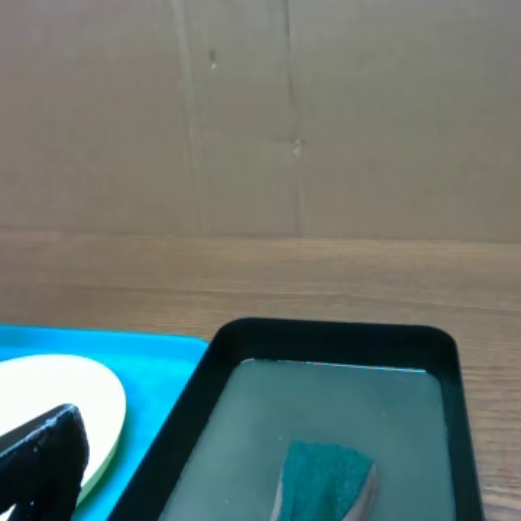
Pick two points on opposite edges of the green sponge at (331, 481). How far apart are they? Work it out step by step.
Real span ≈ 5.5 cm
Opposite edges: (280, 481), (375, 481)
Span in the image = 375 - 280 = 95 px
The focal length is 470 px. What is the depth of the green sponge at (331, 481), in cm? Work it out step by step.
Distance = focal length · real span / span in the image = 470 · 5.5 / 95 = 27.2 cm
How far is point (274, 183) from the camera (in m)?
0.63
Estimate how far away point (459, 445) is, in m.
0.29
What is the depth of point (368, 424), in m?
0.33
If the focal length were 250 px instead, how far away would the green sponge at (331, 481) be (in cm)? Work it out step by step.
Distance = focal length · real span / span in the image = 250 · 5.5 / 95 = 14.5 cm
